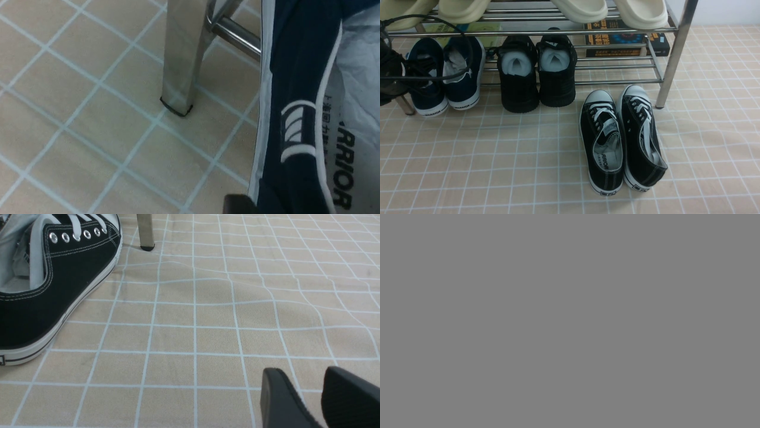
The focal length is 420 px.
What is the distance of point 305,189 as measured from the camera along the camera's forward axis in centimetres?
14.2

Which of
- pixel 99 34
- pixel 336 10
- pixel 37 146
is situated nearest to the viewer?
pixel 336 10

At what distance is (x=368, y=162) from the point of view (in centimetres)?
18.7

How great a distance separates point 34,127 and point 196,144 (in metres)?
0.110

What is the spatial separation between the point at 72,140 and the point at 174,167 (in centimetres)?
7.0

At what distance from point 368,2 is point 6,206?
0.225 m

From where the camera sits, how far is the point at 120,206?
0.260 metres

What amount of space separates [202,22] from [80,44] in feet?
0.444

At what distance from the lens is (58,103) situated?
0.282m

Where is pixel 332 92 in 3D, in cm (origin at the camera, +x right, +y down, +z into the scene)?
(6.6, -0.6, 19.9)

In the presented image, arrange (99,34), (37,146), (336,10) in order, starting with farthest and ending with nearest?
(99,34), (37,146), (336,10)

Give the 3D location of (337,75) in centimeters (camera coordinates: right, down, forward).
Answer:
(6.9, -1.5, 20.1)

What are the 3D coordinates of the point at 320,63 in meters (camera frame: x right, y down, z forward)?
(0.050, -0.017, 0.164)

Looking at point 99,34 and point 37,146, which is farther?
point 99,34

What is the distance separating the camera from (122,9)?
31.9 cm

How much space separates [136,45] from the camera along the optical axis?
30.8 centimetres

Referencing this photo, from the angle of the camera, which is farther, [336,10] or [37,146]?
[37,146]

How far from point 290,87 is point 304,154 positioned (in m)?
0.030

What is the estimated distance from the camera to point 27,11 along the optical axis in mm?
307

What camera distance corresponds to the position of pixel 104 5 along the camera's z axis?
318 millimetres

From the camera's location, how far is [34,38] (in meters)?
0.300

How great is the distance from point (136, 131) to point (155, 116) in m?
0.017

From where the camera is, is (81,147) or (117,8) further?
(117,8)
